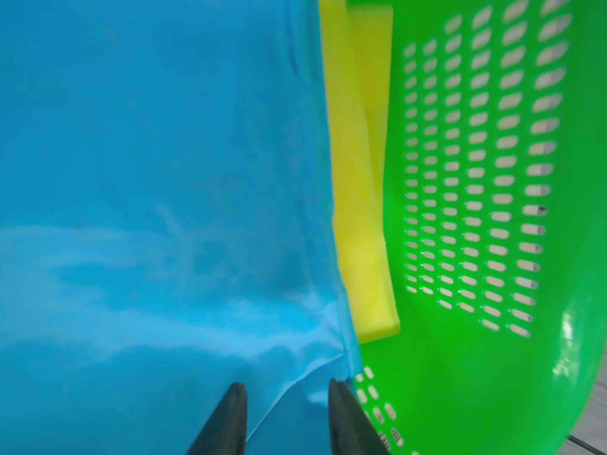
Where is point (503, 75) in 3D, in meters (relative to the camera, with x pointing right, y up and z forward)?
(0.077, 0.055, 0.107)

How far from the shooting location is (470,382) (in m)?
0.130

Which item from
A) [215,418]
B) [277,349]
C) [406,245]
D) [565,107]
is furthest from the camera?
[406,245]

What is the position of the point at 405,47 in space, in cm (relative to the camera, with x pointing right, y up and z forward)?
(5.0, 8.3, 13.4)

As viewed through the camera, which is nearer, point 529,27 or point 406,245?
point 529,27

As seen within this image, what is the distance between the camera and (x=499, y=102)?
0.360 ft

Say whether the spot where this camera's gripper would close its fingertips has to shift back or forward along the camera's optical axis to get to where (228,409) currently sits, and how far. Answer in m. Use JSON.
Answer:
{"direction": "back", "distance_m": 0.020}

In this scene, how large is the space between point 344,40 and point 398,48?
3.1 cm

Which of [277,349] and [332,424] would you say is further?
[277,349]

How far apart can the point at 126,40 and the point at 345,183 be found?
0.108m

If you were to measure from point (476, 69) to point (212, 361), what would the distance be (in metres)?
0.179

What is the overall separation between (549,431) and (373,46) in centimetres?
17.9

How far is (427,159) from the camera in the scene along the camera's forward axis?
0.140m

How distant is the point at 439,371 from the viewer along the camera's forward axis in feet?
0.463

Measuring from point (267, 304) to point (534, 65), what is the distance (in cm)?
14.4

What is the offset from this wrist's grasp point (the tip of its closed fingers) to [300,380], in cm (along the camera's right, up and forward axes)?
(0.3, -2.6, 4.8)

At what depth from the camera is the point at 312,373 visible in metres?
0.141

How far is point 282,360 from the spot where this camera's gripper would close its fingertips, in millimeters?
48

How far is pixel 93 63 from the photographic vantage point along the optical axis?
0.096 m

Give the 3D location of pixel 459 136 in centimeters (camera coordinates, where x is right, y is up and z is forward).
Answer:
(7.2, 3.9, 12.5)

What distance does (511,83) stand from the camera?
10.5cm

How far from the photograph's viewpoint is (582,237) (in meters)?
0.095

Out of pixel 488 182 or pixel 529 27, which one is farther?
pixel 488 182

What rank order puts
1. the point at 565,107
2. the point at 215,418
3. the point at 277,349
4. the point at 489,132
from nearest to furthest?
the point at 215,418, the point at 565,107, the point at 489,132, the point at 277,349

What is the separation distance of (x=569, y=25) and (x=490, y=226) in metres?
0.067

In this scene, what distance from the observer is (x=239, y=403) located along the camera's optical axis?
3.03 inches

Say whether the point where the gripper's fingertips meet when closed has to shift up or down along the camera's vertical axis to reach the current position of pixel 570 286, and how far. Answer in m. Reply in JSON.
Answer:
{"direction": "up", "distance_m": 0.034}
